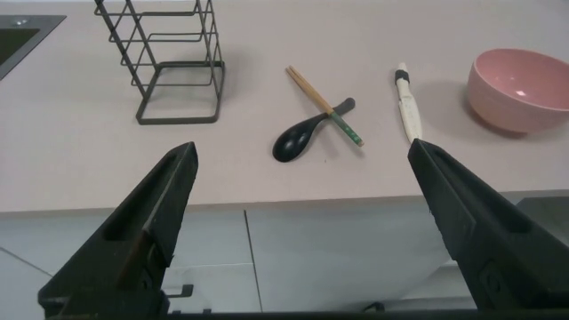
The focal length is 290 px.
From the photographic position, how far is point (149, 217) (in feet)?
0.273

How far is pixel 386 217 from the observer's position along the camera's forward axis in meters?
0.407

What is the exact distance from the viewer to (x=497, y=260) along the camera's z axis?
0.245ft

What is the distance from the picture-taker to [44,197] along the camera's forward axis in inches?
12.87

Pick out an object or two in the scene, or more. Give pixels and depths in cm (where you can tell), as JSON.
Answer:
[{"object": "black spoon", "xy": [306, 136], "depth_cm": 36.5}, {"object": "dark wire rack", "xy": [173, 58]}, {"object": "pink bowl", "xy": [521, 89], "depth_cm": 44.7}, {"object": "white knife", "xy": [408, 101], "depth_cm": 44.3}]

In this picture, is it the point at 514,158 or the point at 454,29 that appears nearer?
the point at 514,158

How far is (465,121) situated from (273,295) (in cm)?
58.0

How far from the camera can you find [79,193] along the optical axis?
33.2 cm

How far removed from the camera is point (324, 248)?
485 millimetres

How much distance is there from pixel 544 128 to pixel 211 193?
17.01 inches

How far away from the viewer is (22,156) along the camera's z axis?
365 millimetres

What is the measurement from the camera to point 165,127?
1.313 ft

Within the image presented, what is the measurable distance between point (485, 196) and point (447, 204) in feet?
0.038

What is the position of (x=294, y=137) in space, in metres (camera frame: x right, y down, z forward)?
(0.012, -0.033, 0.360)

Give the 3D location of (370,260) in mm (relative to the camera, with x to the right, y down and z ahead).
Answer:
(166, 189, 563)

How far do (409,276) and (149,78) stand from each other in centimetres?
68.7

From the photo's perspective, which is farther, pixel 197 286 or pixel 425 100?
pixel 197 286
